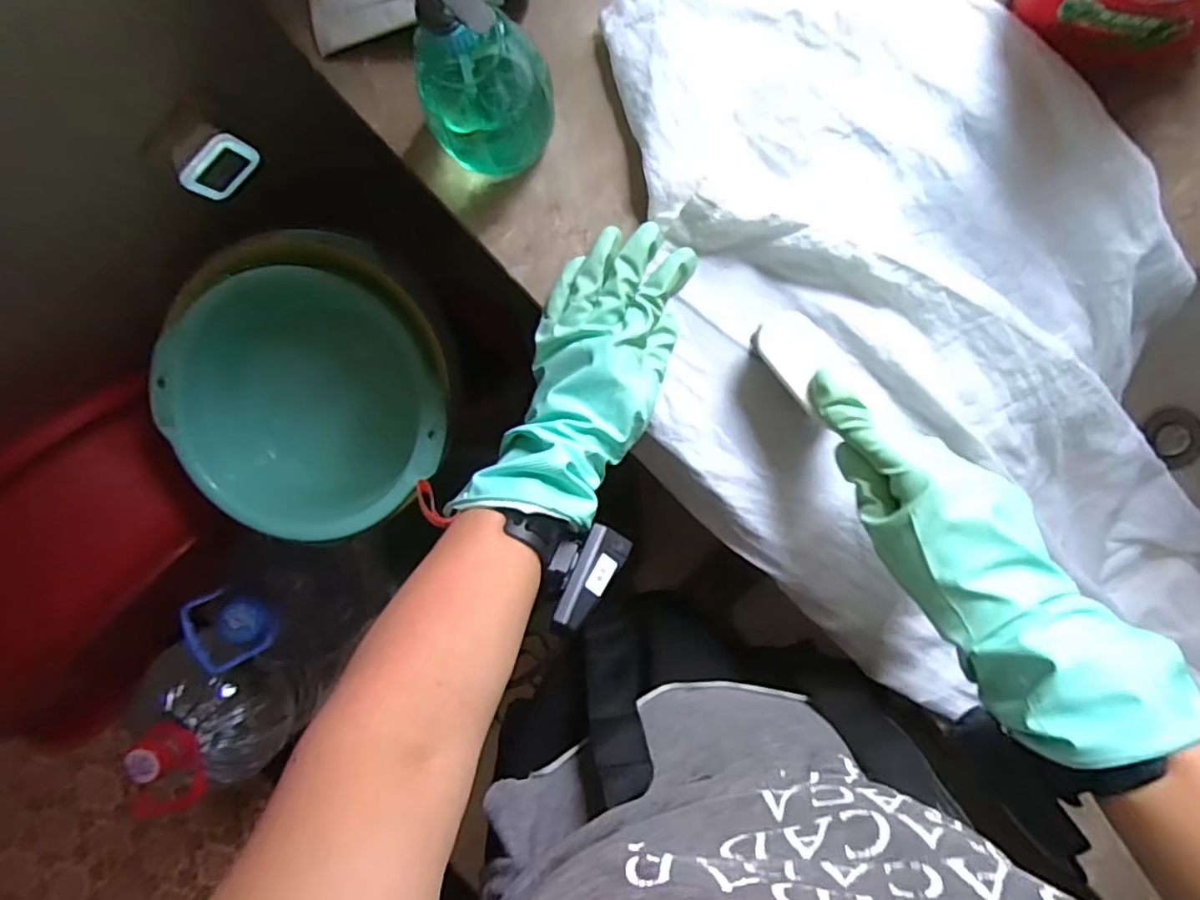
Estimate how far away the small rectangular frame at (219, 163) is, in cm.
62.5
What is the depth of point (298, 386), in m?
0.685
